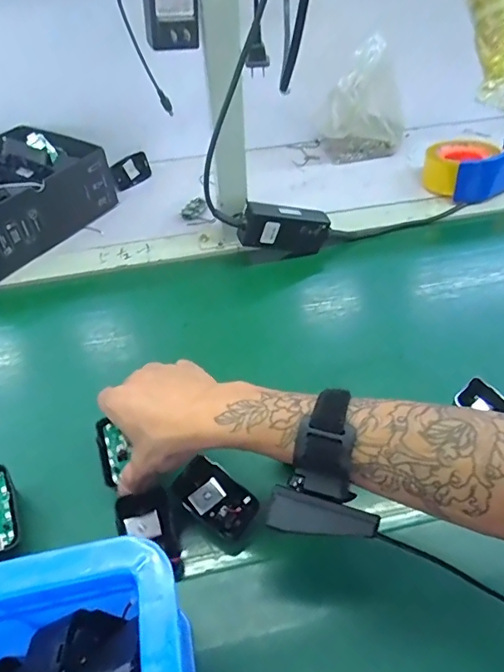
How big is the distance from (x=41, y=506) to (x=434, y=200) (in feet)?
2.71

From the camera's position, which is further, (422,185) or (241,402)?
(422,185)

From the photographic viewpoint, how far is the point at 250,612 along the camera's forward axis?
36.5cm

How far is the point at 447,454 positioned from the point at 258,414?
0.11 meters

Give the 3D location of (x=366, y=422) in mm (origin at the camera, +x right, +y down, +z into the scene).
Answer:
(70, 52, 291)

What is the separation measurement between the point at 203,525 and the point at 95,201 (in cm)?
51.1

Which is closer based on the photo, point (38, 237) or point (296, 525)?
point (296, 525)

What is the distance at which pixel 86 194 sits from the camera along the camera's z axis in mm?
689

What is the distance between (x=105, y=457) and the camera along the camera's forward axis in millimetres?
419

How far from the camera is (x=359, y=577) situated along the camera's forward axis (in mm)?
376

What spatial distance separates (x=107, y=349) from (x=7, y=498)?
0.53 m

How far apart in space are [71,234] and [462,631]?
0.65 meters

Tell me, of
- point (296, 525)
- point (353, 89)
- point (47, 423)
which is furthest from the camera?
point (47, 423)

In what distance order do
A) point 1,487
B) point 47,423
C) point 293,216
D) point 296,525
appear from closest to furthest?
point 296,525, point 1,487, point 293,216, point 47,423

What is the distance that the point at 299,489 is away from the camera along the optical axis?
1.016 feet

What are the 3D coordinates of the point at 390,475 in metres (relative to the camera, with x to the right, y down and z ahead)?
(0.082, 0.083, 0.283)

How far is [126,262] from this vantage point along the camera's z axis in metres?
0.65

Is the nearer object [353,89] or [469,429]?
[469,429]

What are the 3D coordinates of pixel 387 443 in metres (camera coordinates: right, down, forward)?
(0.080, 0.063, 0.282)

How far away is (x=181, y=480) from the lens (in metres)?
0.40

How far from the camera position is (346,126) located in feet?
2.48

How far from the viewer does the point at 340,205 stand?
755mm

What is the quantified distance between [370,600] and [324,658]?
5.3 centimetres
